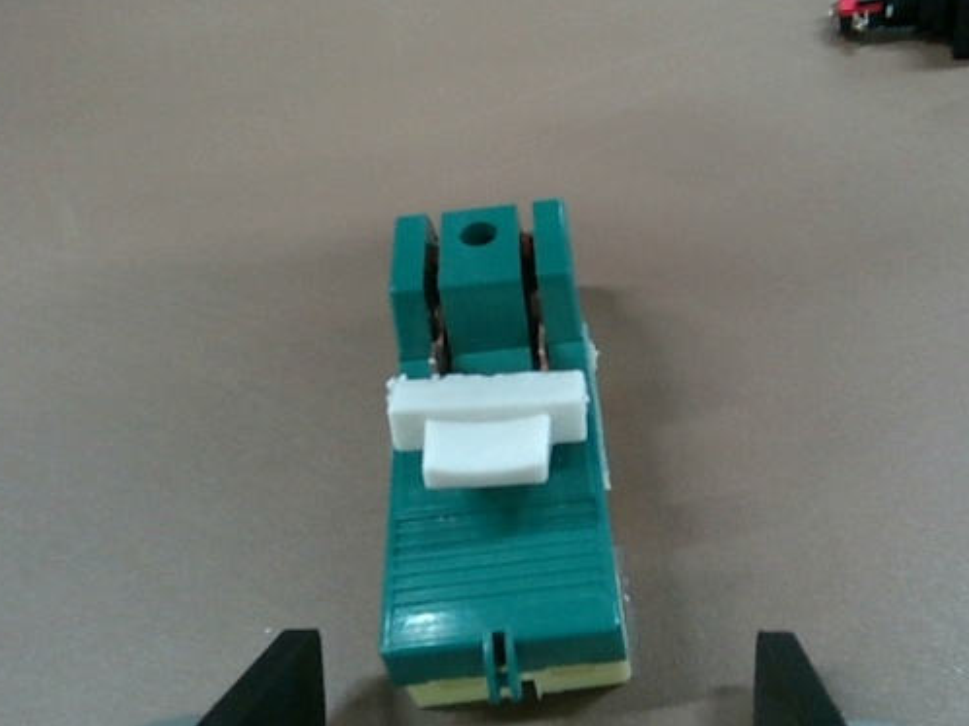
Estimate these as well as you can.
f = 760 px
What side-to-side motion aligns the claw with the switch at column 499, row 501 in centimetres?
left 0.7 cm
To point directly at the switch at column 499, row 501, which way does the arm need to shift in the wrist camera view, upward or downward?
up
